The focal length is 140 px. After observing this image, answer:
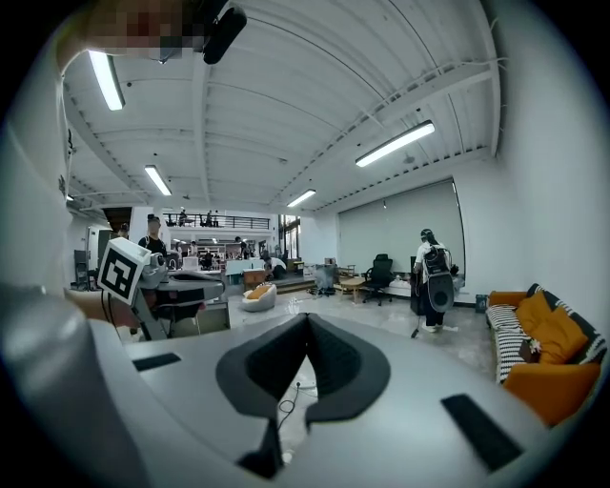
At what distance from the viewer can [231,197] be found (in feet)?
13.008

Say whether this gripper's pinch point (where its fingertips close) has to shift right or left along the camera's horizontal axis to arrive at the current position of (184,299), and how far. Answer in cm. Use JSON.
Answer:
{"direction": "left", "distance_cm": 18.9}

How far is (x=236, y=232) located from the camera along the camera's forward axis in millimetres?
8982

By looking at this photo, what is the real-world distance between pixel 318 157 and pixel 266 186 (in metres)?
1.659

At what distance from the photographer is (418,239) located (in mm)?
2936

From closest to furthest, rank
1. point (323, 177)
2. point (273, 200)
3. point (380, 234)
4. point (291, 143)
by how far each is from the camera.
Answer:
point (291, 143)
point (323, 177)
point (380, 234)
point (273, 200)

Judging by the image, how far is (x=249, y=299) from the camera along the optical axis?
9.943 feet

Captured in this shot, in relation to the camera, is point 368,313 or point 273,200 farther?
point 273,200

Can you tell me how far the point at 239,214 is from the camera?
8.920 meters

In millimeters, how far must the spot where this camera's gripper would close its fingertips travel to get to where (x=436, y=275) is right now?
2134

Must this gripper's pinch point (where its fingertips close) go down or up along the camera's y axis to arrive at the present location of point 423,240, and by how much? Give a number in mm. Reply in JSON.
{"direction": "up", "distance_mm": 107}

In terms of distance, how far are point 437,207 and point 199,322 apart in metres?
4.806

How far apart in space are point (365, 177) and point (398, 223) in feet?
4.782

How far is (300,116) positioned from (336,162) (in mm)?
1286

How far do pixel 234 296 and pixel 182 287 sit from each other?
457.4 centimetres

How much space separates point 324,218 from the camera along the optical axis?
18.220ft

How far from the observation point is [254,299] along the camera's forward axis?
294.6cm

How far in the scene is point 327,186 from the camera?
12.112 ft

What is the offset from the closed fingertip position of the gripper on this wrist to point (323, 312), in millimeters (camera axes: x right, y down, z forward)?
(354, 1380, 2763)

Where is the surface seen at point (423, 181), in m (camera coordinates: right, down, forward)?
(2.609, -1.408, 2.563)

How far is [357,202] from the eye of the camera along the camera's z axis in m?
4.193

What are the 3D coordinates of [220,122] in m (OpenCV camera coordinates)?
(-1.144, -1.615, 1.398)

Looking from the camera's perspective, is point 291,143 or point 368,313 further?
point 368,313

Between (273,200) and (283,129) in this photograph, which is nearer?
(283,129)

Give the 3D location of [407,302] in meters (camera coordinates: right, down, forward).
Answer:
(2.317, 1.348, 2.810)

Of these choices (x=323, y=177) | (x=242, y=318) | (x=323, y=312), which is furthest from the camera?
(x=323, y=177)

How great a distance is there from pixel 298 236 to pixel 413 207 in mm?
5112
